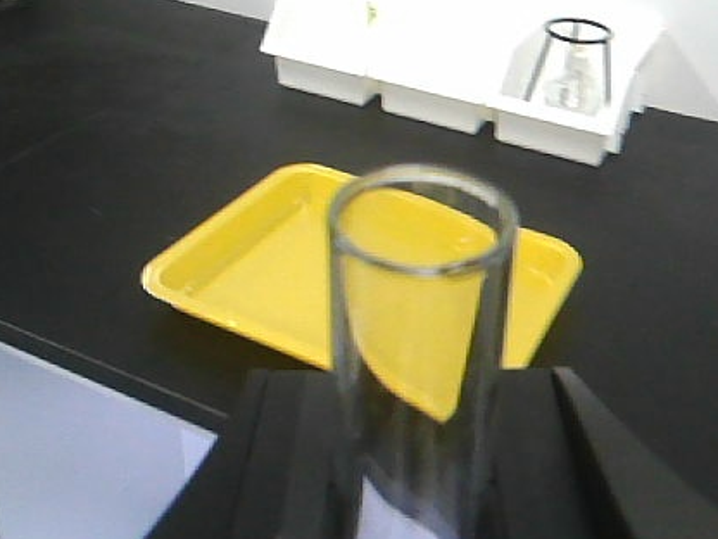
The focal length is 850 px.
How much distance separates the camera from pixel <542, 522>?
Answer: The camera is 0.092 metres from pixel <542, 522>.
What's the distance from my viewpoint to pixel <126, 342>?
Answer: Roughly 0.725 metres from the viewpoint.
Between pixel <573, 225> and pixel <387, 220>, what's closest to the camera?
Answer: It's pixel <387, 220>.
